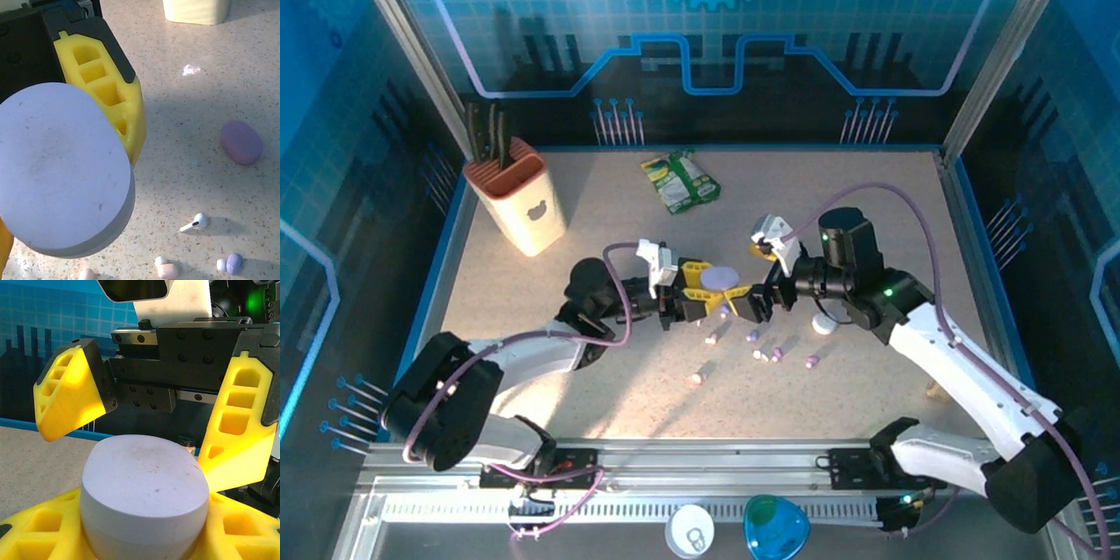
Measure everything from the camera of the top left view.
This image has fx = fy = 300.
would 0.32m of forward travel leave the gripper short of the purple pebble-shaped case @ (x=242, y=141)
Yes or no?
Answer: no
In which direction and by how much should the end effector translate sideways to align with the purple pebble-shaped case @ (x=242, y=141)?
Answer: Something like 0.106m right.
